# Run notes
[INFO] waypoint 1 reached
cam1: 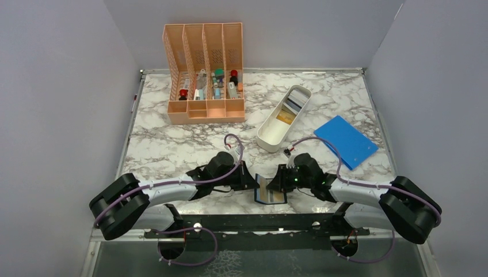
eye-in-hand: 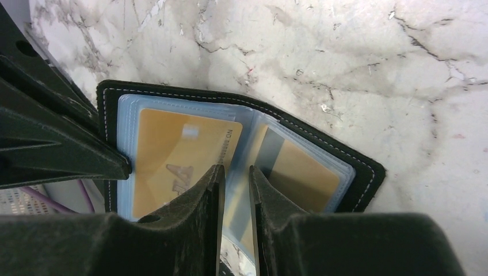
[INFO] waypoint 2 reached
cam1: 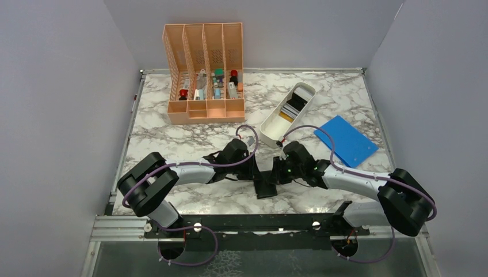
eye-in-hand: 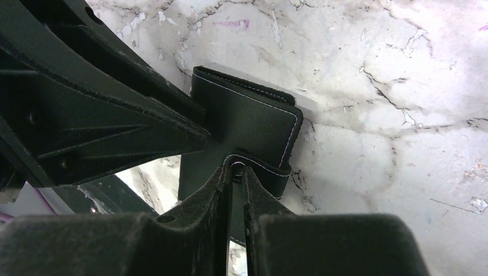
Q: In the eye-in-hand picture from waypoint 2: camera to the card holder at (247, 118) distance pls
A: 147 mm.
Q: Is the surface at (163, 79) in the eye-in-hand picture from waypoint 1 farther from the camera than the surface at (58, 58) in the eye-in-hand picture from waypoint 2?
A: Yes.
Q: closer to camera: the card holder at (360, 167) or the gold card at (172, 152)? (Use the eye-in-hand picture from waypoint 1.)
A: The card holder.
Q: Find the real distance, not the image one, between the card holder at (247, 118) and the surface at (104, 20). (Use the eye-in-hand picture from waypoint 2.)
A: 164 mm.
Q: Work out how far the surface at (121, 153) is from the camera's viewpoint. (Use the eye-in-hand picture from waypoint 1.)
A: 138 mm.
